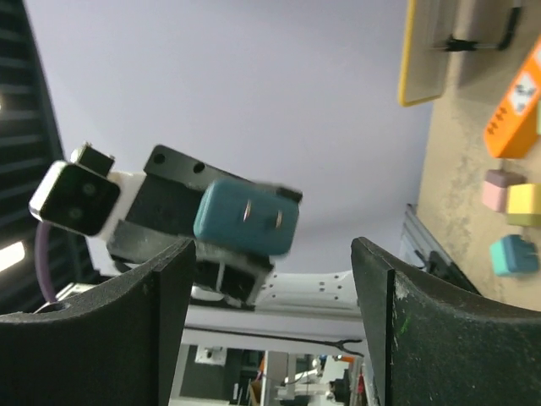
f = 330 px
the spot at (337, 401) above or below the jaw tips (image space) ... below
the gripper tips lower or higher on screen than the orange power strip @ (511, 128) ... lower
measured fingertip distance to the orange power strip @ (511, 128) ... 35.3 centimeters
